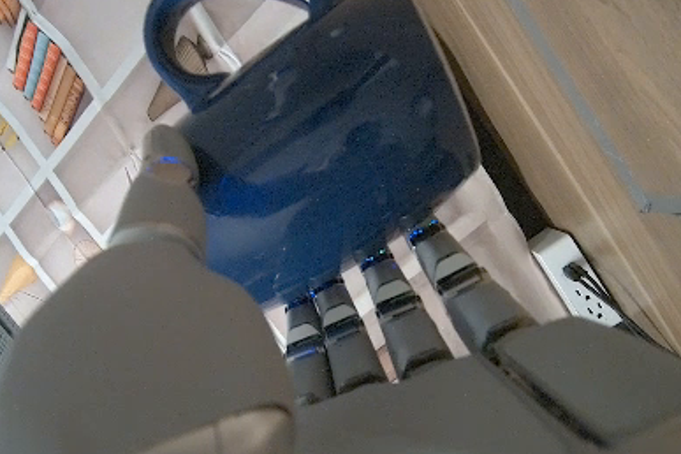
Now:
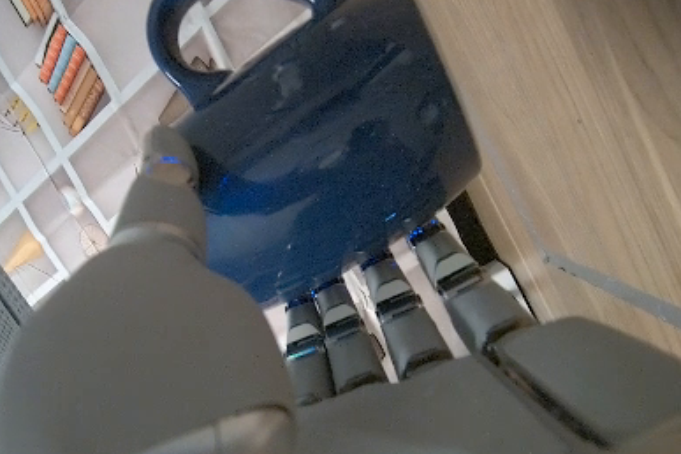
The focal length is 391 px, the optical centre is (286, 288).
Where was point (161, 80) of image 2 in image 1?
[145, 70]
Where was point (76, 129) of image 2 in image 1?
[59, 136]
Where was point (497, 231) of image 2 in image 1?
[556, 191]
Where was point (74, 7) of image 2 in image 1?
[43, 0]
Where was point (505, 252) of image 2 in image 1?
[566, 214]
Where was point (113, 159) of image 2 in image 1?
[101, 164]
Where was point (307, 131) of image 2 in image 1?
moved
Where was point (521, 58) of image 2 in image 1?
out of view
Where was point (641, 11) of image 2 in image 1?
out of view
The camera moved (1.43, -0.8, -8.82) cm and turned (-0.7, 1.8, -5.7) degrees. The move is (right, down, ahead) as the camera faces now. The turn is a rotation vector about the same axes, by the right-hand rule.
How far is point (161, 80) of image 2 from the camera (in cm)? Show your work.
Match in image 1: (145, 70)
Lens distortion: small, but non-square pixels can throw off triangulation
Estimated depth ≈ 68.7 cm
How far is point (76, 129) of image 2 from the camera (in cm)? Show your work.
Match in image 1: (59, 136)
Lens distortion: small, but non-square pixels can throw off triangulation
Estimated depth ≈ 74.1 cm
